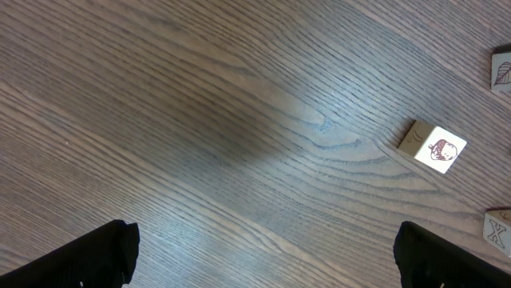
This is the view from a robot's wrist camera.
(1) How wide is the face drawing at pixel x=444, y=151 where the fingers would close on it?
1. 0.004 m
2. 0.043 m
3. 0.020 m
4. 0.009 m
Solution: 3
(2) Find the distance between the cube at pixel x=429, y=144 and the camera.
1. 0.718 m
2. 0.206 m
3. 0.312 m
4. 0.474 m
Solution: 2
